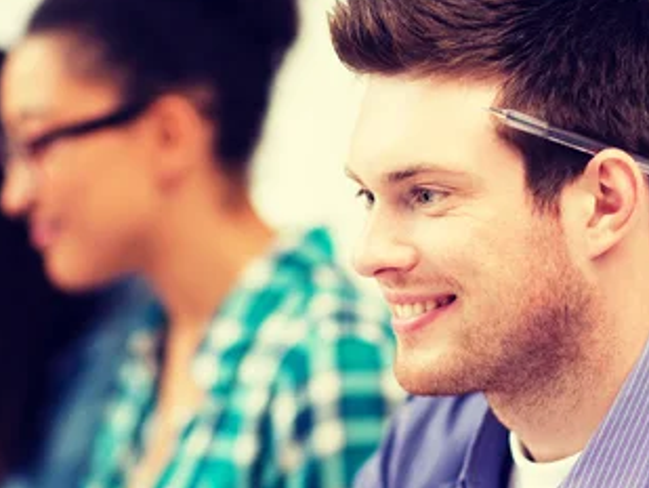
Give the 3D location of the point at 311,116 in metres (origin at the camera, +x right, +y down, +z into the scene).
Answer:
(-0.02, -0.18, 2.03)

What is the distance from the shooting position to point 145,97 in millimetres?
1837

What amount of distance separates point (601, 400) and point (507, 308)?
11 centimetres

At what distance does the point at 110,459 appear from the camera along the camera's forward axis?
1.92 meters

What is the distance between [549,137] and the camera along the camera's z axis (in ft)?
3.48

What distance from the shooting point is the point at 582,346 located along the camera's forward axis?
1095mm

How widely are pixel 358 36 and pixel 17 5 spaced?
5.64 feet

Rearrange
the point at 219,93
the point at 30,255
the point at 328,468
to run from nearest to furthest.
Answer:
1. the point at 328,468
2. the point at 219,93
3. the point at 30,255

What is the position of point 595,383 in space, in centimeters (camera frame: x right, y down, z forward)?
(21, 11, 110)

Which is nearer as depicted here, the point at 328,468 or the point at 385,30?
the point at 385,30

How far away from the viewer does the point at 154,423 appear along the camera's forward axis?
191 cm

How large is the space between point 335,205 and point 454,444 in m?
0.87

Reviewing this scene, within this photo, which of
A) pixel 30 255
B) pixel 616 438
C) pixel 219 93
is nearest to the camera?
pixel 616 438

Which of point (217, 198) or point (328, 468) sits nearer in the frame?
point (328, 468)

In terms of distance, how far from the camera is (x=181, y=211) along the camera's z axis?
6.10 ft

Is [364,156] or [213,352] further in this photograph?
[213,352]

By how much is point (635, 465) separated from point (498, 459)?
176 mm

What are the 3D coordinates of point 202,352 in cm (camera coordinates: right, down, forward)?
(-15, 14, 177)

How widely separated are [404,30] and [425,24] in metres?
0.02

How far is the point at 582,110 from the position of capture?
1065 millimetres

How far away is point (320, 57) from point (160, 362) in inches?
19.1

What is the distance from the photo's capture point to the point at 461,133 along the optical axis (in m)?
1.07

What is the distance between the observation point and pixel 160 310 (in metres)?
2.01
